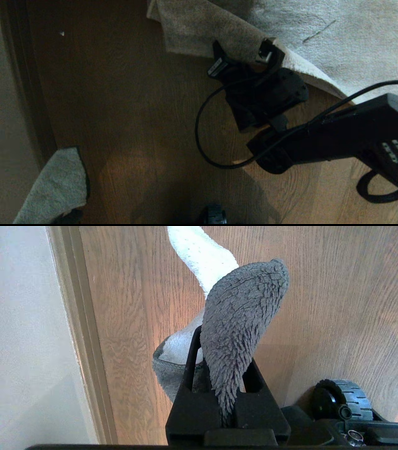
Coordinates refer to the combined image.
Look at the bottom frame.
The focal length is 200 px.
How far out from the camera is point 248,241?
1.358ft

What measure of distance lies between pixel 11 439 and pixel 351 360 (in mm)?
764

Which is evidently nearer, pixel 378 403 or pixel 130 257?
pixel 130 257

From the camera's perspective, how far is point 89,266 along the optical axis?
17.84 inches

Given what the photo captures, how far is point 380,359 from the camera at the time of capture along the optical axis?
494 mm

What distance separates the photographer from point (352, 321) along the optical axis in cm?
46.4

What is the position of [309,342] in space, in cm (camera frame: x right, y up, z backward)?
(27.1, -0.2, -49.0)

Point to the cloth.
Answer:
[242, 319]

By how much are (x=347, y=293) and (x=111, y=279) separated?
533 millimetres

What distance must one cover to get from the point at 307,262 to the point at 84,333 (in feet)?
1.79

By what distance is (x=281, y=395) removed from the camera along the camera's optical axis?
1.802 ft

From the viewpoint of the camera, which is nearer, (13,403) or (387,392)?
(13,403)

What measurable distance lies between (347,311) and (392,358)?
0.593 feet

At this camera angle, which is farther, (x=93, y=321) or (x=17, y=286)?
(x=93, y=321)

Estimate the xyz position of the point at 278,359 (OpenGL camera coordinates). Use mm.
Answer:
(203, -44, -511)

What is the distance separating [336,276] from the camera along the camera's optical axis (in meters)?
0.43

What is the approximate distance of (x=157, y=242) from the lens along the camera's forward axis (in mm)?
425

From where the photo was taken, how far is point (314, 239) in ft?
1.33
